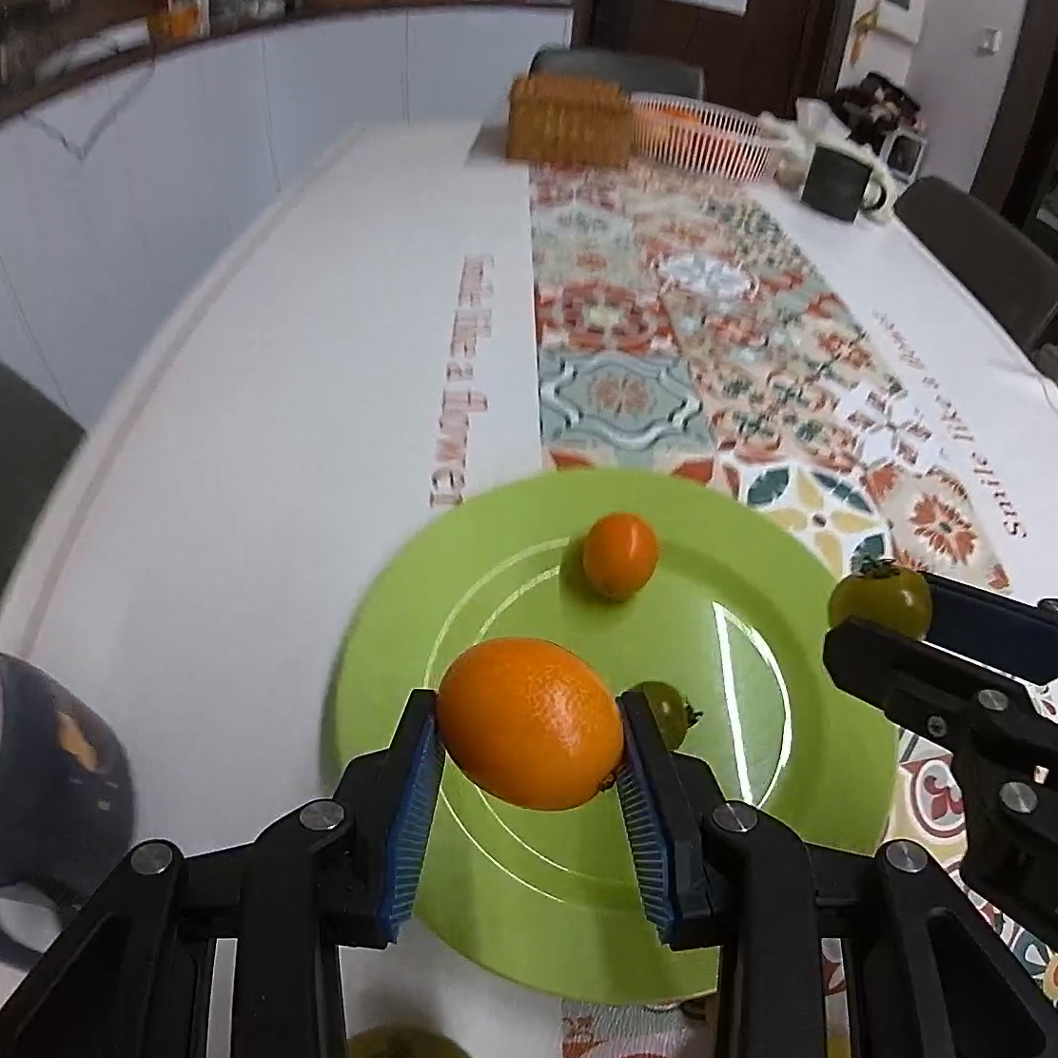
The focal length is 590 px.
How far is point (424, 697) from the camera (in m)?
0.114
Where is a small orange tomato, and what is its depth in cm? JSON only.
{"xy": [620, 553], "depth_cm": 22.8}
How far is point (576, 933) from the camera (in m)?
0.159
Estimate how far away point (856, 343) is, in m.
0.408
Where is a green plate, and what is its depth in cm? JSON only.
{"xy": [806, 770], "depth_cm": 19.9}
